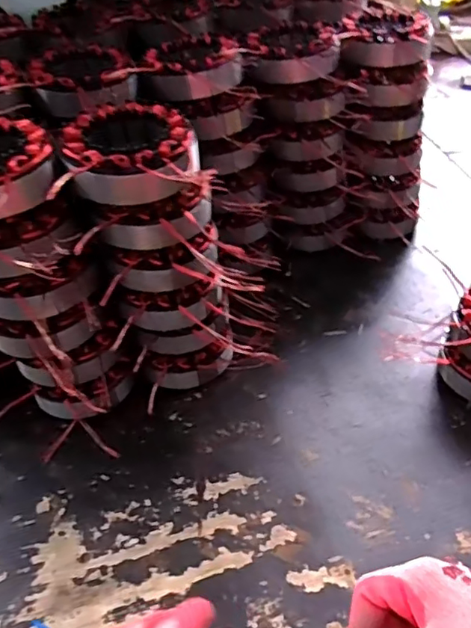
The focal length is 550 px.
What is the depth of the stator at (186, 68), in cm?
49.0
